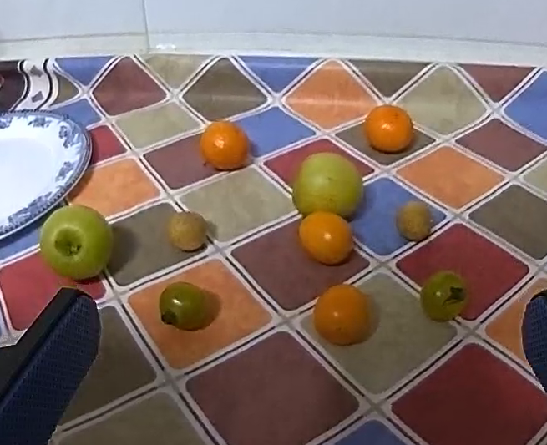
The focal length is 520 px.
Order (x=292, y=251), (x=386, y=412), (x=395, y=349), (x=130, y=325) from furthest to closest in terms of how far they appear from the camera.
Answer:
(x=292, y=251), (x=130, y=325), (x=395, y=349), (x=386, y=412)

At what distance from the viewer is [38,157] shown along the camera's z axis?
44.8 centimetres

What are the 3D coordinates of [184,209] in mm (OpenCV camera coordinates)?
(-68, -9, 392)

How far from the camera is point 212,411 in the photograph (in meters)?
0.262

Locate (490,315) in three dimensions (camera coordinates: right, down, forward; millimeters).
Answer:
(132, 61, 297)

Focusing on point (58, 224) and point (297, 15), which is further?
point (297, 15)

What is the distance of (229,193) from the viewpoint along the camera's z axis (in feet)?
1.329

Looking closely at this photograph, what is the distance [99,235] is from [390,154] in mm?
252

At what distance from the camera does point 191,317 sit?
0.968 ft

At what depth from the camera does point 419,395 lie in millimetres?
262

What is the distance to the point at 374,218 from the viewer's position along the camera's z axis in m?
0.374

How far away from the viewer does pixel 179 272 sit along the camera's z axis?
341 millimetres

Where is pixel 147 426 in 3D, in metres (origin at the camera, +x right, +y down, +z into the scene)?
(-0.067, 0.110, 0.255)

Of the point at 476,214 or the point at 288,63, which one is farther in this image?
the point at 288,63

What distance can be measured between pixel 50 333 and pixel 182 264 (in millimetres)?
252

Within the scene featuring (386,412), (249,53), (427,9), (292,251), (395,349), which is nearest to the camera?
(386,412)

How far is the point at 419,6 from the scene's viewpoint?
1.530 feet

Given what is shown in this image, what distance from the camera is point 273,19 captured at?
500 millimetres

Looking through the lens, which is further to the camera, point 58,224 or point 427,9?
point 427,9

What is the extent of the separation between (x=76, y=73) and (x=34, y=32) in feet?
0.291

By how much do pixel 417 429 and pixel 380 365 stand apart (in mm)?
46

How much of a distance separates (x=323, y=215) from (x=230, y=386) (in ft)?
0.417

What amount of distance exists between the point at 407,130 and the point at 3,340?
35.0 centimetres
